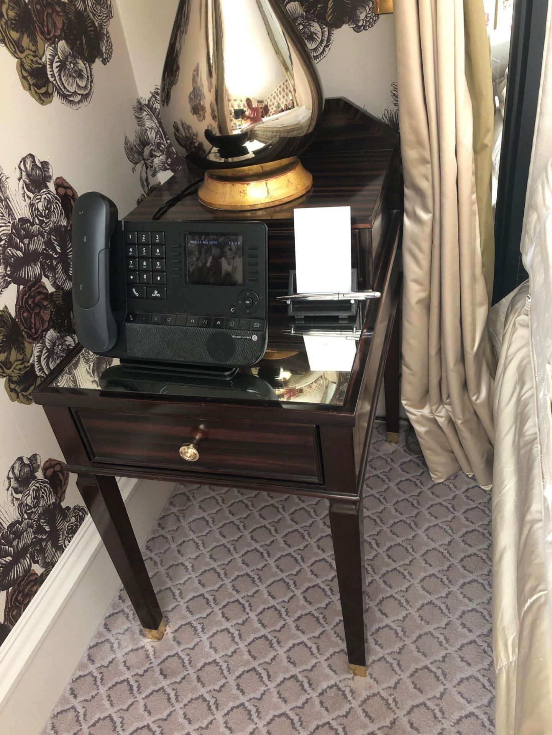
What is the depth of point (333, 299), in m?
0.910
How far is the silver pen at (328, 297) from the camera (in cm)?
89.6
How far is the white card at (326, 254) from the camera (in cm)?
88.9
